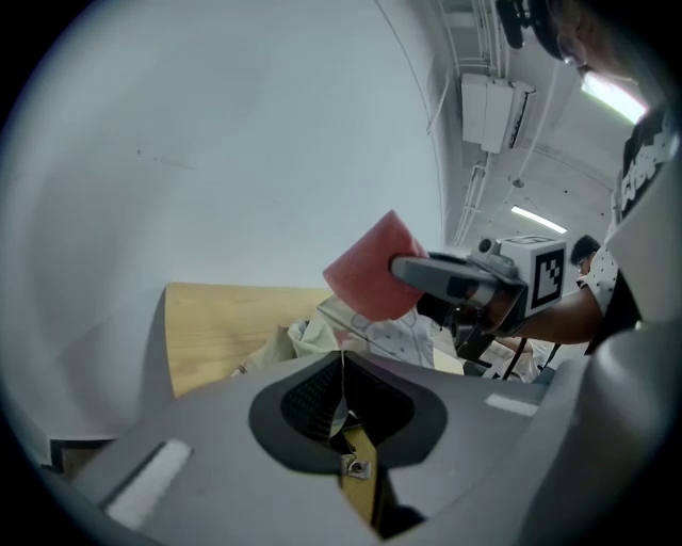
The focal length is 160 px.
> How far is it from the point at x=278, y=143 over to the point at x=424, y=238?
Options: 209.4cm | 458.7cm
209.4cm
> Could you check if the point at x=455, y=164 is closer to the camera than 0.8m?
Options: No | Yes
No
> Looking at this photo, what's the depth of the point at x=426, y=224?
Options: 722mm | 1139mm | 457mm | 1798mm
1798mm
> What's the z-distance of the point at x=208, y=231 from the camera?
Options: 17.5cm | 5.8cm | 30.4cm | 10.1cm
30.4cm
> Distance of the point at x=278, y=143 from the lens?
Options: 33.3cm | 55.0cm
33.3cm
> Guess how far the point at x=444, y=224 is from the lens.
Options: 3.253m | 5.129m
3.253m
